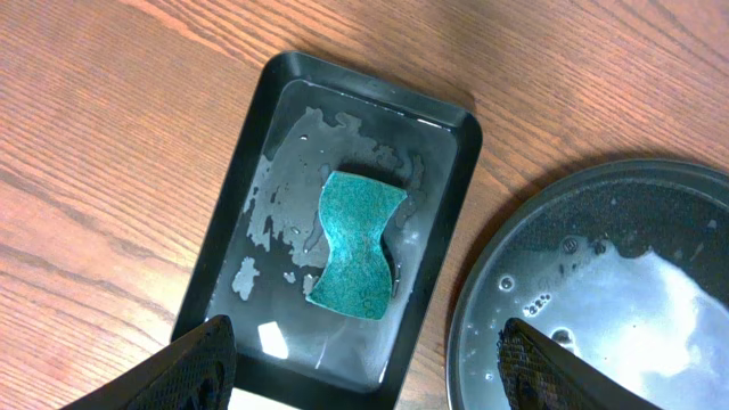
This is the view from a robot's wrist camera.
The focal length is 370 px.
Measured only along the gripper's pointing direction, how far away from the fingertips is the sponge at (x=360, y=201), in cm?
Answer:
20.4 centimetres
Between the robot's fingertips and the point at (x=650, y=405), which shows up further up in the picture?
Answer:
the robot's fingertips
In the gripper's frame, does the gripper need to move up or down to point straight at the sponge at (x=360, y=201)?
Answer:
down
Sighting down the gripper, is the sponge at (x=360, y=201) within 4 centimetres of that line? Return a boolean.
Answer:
false
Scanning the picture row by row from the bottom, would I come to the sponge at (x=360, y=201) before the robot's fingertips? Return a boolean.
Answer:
false
